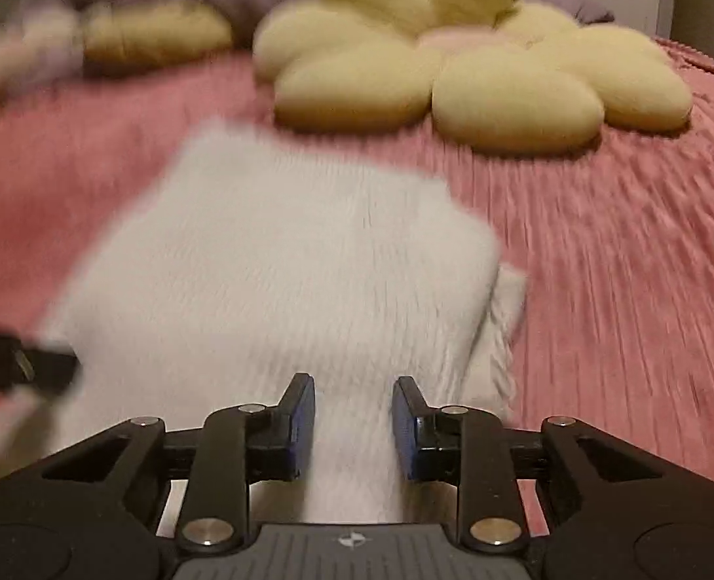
Measured from the camera, the spot at pixel (333, 235) is 23.1 cm away.
In this photo, of the spot at pixel (655, 88) and the spot at pixel (695, 33), the more distant one is the spot at pixel (695, 33).
The range from the camera to the spot at pixel (122, 519) is 5.5 cm.
